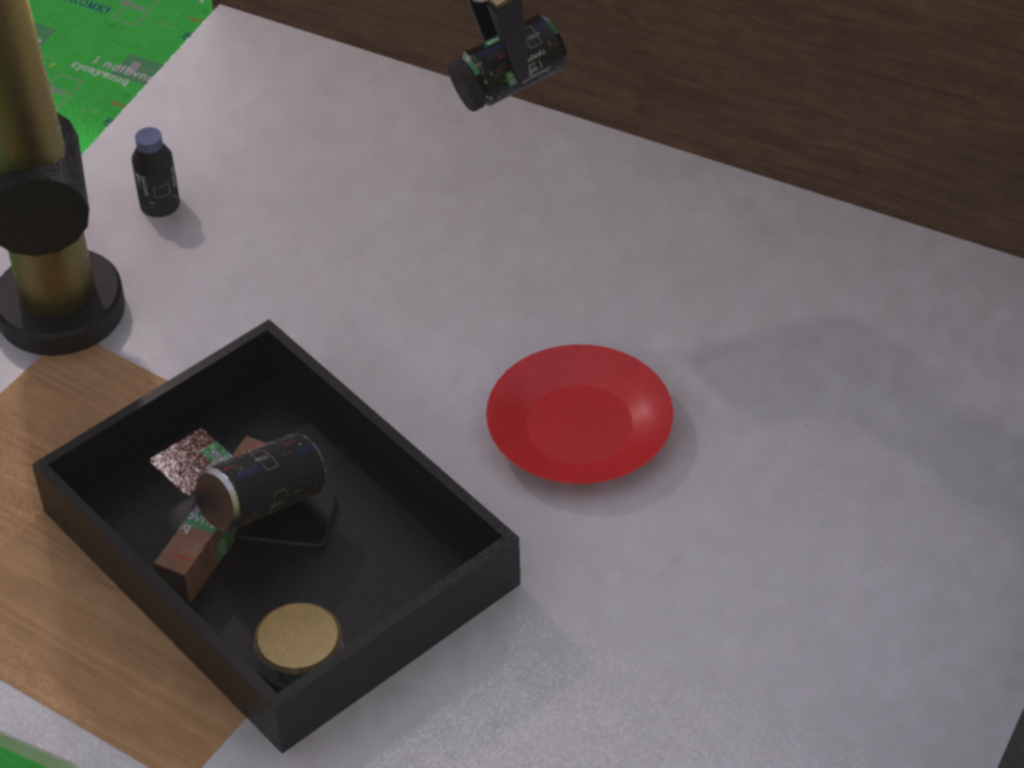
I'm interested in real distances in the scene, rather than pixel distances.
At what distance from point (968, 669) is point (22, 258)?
1.07 metres

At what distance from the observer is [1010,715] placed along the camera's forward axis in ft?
7.59

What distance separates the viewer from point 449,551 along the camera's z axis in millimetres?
2456

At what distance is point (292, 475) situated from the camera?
7.962 feet

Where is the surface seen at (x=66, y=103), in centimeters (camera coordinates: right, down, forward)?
(-72.1, -45.4, 394.7)

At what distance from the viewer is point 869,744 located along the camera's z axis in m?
2.29

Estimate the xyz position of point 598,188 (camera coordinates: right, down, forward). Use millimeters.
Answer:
(100, -226, 2818)

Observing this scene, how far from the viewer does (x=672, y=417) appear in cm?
254.6

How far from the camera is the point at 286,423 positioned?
2577 millimetres

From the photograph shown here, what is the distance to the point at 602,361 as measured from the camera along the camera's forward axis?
261.1 centimetres

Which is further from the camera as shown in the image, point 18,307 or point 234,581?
point 18,307

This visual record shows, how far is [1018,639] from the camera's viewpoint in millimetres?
2372

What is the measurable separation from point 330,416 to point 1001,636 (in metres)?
0.72

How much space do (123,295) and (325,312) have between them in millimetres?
223

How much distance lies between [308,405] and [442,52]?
56.0 cm

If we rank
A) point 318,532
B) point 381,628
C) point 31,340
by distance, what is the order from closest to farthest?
1. point 381,628
2. point 318,532
3. point 31,340

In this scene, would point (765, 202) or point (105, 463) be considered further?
point (765, 202)

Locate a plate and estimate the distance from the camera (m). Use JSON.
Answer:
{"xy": [579, 414], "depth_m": 2.577}
